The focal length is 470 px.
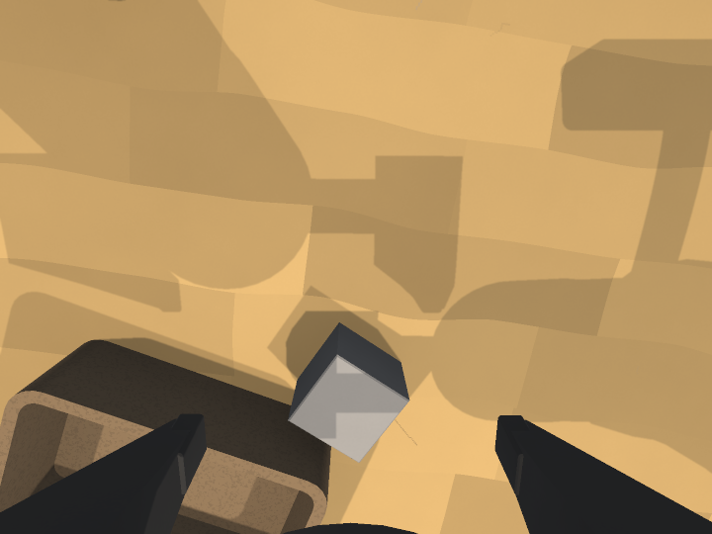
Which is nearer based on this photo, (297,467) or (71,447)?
(297,467)

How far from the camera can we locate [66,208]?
0.617 feet

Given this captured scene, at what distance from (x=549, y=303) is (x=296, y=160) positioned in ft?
0.40

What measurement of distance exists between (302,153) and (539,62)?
3.78 inches

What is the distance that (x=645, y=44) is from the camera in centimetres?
17.5

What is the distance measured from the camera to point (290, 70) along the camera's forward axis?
6.92 inches

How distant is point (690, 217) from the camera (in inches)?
7.53

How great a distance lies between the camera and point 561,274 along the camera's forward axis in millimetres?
197

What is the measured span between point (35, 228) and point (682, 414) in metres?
0.29

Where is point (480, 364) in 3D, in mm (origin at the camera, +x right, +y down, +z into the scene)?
(55, 43, 207)

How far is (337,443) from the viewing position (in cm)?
17.9

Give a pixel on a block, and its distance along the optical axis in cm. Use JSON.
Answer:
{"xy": [349, 394], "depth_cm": 17.4}

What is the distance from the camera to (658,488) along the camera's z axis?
22.5 centimetres

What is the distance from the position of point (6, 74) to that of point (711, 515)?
365mm

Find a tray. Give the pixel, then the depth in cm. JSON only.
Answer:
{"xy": [145, 405], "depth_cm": 17.4}

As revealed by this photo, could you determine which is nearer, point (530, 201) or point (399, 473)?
point (530, 201)

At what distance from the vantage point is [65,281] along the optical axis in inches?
7.71

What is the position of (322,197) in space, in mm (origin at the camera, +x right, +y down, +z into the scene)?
(-13, -28, 188)
